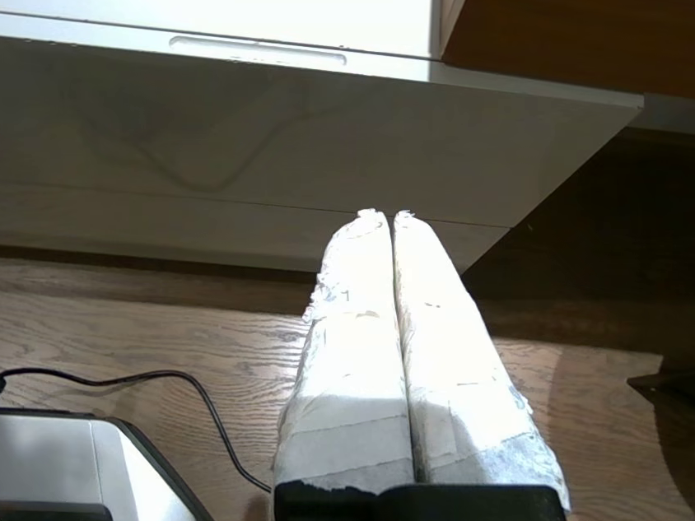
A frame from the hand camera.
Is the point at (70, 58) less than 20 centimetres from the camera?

No

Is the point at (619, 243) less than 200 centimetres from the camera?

Yes

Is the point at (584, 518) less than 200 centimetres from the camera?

Yes

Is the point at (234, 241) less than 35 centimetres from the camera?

No

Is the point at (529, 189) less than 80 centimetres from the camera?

Yes

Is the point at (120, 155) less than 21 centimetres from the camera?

No

